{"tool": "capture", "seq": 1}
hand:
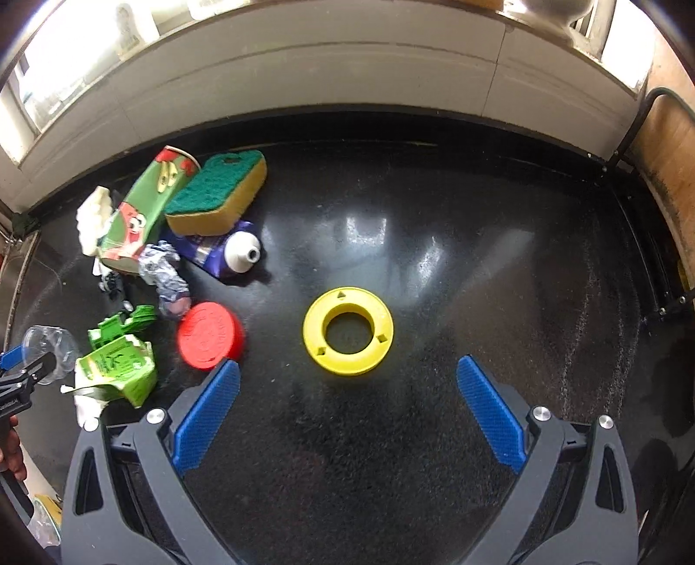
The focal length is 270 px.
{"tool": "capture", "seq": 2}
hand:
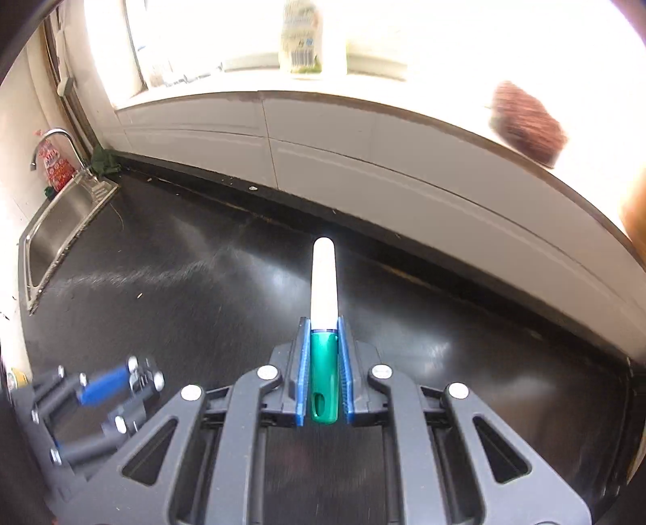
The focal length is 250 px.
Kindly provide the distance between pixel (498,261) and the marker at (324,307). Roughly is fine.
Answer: 19 cm
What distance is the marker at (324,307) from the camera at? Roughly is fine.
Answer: 12 cm
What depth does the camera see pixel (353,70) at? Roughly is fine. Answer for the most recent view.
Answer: 20 cm
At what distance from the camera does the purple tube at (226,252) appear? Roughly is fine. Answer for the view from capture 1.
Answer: 18 cm
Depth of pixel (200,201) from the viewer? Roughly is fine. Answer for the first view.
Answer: 18 cm
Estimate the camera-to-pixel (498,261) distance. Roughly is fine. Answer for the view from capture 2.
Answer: 20 cm
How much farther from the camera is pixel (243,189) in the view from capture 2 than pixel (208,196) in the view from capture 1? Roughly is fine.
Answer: 12 cm
